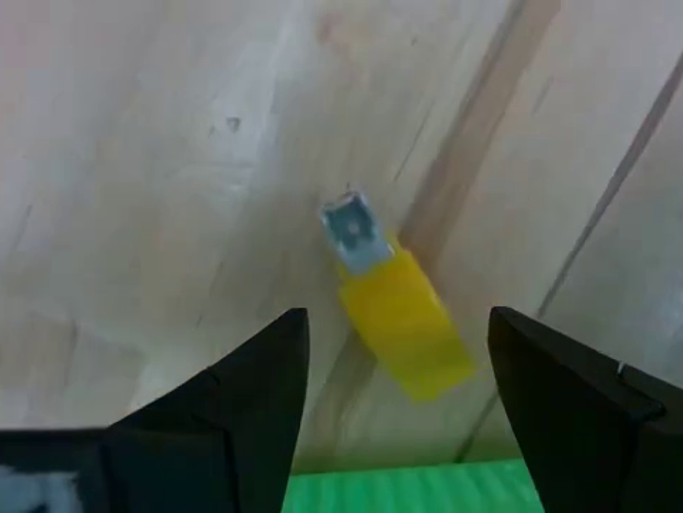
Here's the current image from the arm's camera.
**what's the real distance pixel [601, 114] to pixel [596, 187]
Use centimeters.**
It comes to 1.8cm.

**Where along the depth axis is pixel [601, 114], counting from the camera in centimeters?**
It's roughly 10.9cm from the lens.

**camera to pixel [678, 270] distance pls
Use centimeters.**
Close to 12.0cm.

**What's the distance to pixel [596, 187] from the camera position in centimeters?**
The camera is 11.3cm from pixel [596, 187].

